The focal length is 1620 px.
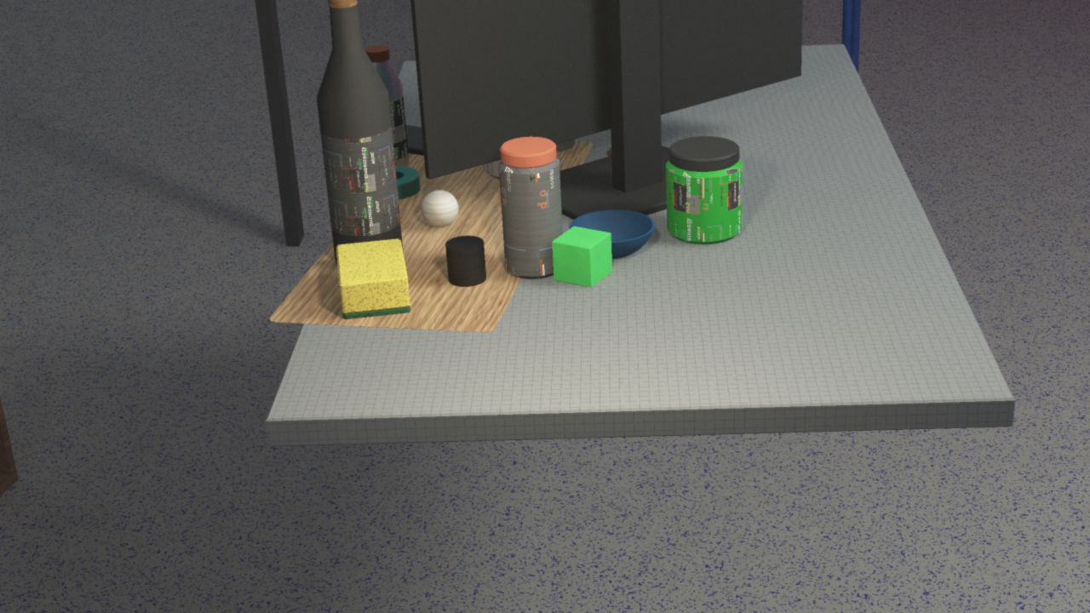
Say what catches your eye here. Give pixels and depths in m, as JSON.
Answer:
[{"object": "bowl", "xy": [621, 227], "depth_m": 1.797}, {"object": "ball", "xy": [439, 209], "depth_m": 1.833}]

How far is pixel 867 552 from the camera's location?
8.364 ft

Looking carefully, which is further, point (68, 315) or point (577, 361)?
point (68, 315)

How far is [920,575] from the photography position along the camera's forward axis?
97.90 inches

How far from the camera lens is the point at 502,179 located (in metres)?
1.678

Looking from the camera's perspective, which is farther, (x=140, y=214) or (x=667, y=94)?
(x=140, y=214)

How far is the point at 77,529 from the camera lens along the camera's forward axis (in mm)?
2728

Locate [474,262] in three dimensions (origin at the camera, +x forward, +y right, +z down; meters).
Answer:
(1.697, -0.074, -0.046)

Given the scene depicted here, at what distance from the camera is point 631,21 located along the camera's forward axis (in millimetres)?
1824

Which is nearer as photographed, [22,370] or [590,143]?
[590,143]

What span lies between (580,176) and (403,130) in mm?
239

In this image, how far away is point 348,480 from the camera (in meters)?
2.827

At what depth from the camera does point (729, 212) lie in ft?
5.782

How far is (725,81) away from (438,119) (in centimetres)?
40.7

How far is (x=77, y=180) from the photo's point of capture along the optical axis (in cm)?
429.3

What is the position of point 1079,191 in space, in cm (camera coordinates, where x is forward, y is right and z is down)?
(387.3, 127.9, -27.6)

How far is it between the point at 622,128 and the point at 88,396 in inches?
65.75

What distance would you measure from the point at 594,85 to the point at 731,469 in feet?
3.654
